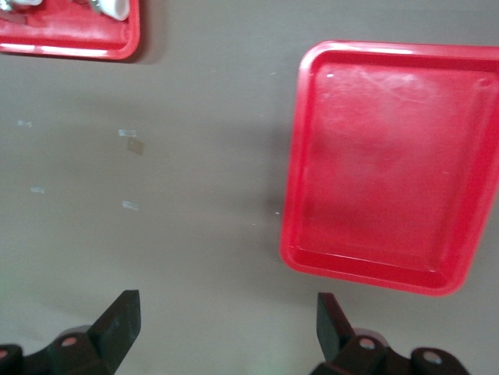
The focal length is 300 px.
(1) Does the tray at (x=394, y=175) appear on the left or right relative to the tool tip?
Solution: right
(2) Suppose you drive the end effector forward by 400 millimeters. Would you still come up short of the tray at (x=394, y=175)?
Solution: nope
